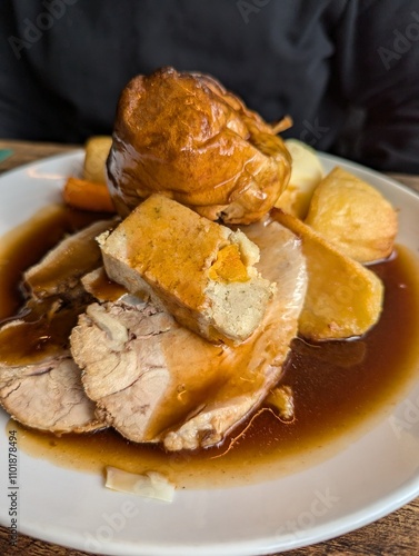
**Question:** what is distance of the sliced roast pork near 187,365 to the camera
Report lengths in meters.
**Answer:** It's about 0.439 meters away.

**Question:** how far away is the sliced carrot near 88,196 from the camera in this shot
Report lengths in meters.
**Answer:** It's about 0.607 meters away.

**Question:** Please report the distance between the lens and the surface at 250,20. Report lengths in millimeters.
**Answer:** Roughly 661 millimeters.

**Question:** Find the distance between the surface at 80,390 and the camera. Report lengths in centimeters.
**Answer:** Roughly 43.7 centimeters.

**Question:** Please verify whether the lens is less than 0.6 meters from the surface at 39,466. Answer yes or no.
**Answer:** yes

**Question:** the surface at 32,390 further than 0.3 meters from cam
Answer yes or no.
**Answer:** yes

